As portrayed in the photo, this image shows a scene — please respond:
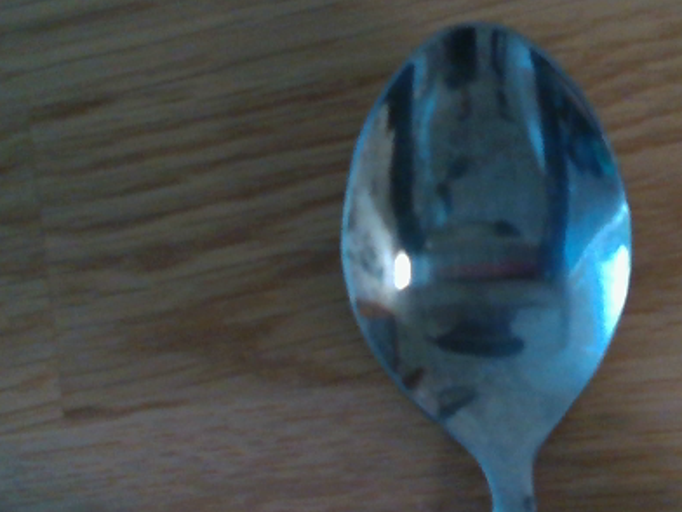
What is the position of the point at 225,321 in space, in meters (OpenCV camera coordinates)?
(-0.018, 0.010, 0.168)

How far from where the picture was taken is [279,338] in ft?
0.549

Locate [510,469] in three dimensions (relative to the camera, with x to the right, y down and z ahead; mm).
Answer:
(24, 30, 150)

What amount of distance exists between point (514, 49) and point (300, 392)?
63 mm

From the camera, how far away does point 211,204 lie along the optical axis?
169mm

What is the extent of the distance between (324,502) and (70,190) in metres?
0.064

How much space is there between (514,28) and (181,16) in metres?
0.054

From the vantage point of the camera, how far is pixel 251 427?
0.167m

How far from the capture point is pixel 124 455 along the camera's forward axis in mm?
167

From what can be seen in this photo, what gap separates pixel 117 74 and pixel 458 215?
6.5 cm

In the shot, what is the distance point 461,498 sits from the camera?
6.47 inches

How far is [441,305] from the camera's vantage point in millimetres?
141

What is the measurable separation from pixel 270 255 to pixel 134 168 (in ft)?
0.085

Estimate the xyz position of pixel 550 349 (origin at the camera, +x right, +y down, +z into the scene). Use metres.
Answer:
(0.029, 0.013, 0.143)

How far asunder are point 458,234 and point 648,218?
42 mm

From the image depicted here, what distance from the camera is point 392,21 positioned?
0.557 ft

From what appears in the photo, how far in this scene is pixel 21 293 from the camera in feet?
0.556

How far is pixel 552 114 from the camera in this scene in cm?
14.1
